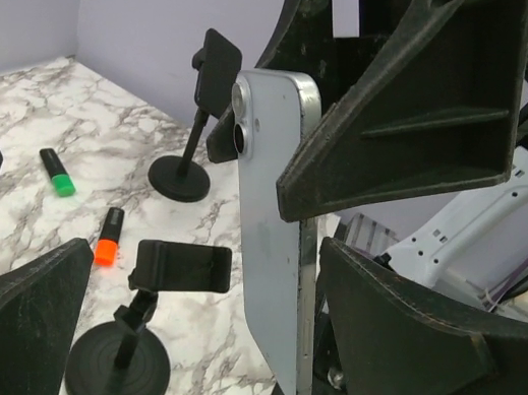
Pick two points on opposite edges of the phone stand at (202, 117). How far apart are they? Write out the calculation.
Real size ≈ 26.7 cm
Edges: (171, 199), (232, 44)
Size in pixels = √((232 - 171)² + (199 - 44)²) = 167 px
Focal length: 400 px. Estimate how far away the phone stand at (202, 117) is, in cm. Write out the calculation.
Depth = focal length × real size / size in pixels = 400 × 26.7 / 167 = 64.0 cm
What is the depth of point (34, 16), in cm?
78.8
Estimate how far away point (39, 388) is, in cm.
10.5
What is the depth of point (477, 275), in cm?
77.0
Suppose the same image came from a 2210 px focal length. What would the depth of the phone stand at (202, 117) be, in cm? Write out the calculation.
Depth = focal length × real size / size in pixels = 2210 × 26.7 / 167 = 353.3 cm
